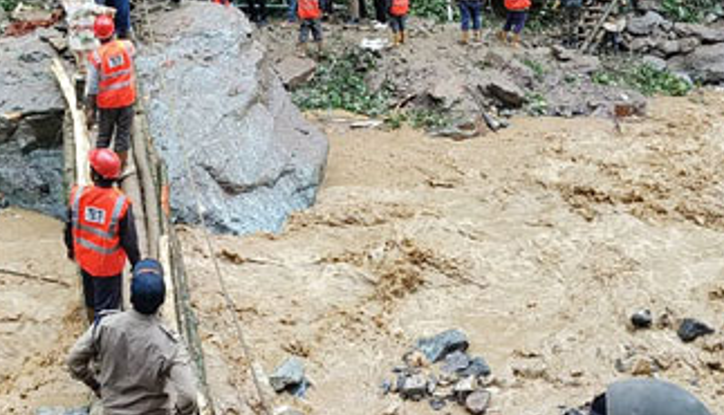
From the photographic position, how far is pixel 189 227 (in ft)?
30.0

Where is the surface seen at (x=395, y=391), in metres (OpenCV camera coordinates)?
(0.25, 1.40, 7.00)

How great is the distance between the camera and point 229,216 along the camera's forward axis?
30.9 feet

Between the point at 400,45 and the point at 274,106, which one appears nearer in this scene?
the point at 274,106

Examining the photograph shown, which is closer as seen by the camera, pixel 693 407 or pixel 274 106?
pixel 693 407

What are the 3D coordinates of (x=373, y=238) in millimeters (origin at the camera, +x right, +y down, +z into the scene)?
(106, 322, 9487)

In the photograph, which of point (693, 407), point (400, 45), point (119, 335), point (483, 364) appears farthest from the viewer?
point (400, 45)

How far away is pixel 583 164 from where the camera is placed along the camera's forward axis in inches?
461

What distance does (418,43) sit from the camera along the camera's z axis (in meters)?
14.6

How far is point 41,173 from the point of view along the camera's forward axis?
31.2 feet

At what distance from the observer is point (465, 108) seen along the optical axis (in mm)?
12843

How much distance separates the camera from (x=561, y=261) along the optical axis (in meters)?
9.32

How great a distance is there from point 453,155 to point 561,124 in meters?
2.13

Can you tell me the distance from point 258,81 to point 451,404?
17.5ft

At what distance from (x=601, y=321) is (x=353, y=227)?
2.83 meters

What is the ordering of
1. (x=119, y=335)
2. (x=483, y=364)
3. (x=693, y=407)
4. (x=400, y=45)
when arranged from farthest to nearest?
(x=400, y=45), (x=483, y=364), (x=119, y=335), (x=693, y=407)

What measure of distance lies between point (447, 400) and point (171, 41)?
604cm

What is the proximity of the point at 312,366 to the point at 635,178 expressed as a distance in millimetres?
5735

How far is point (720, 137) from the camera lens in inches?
507

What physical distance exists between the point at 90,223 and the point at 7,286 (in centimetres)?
245

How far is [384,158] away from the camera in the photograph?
1171cm

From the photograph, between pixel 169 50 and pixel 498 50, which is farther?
pixel 498 50

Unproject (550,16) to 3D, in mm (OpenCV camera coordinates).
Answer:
(3520, -3594, 17089)
